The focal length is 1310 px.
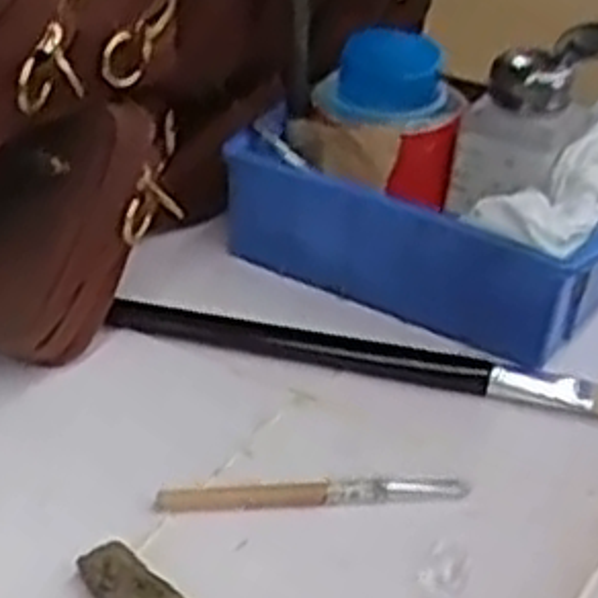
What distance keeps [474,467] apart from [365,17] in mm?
283

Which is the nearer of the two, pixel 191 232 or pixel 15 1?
pixel 15 1

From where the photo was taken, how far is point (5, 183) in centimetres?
59.8

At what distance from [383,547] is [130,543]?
10.1 centimetres

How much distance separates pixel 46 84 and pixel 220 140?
0.180m

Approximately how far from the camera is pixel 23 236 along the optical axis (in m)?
0.596

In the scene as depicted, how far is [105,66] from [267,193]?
129mm

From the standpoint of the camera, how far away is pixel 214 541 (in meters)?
0.509

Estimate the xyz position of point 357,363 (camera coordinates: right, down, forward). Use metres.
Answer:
(0.027, 0.030, 0.616)

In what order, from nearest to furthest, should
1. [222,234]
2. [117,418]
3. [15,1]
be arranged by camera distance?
[15,1]
[117,418]
[222,234]

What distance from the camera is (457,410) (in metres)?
0.599

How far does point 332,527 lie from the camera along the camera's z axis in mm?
522

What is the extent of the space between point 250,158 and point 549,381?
0.635 ft

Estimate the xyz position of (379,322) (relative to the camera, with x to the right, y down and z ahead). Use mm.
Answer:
(42, 12, 678)

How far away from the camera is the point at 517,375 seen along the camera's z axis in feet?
2.003

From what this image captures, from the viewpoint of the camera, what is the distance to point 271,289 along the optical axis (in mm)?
713

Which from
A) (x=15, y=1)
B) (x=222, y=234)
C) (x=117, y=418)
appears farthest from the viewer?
(x=222, y=234)

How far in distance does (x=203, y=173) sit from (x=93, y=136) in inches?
4.88

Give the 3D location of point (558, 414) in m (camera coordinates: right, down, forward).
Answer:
(0.118, 0.053, 0.600)

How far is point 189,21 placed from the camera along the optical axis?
2.266ft

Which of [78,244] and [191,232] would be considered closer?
[78,244]

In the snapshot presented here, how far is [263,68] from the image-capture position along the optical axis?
689 mm

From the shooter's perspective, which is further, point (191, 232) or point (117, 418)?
point (191, 232)
